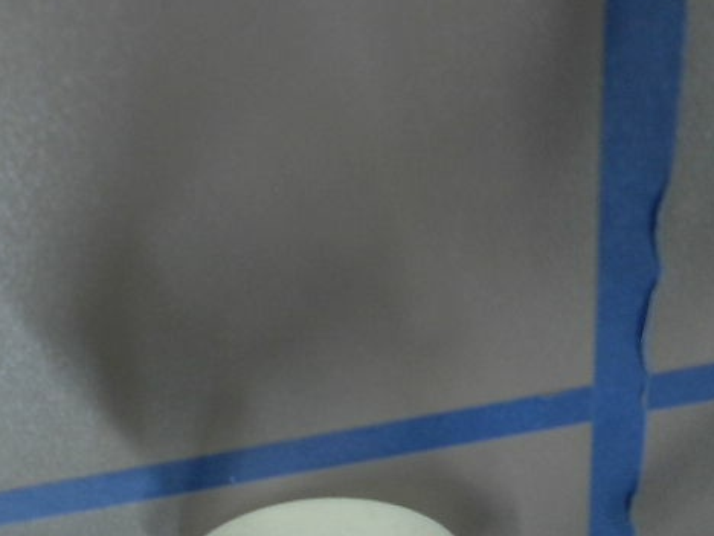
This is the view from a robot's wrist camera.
Relative to the camera, the spot at (522, 16) sits at a depth of 100 mm.
The distance from the camera to the spot at (662, 121) is 113 mm.
The spot at (9, 419) appears at a camera distance of 139 mm.
In this image, the depth of the spot at (196, 269) is roughly 121 mm.
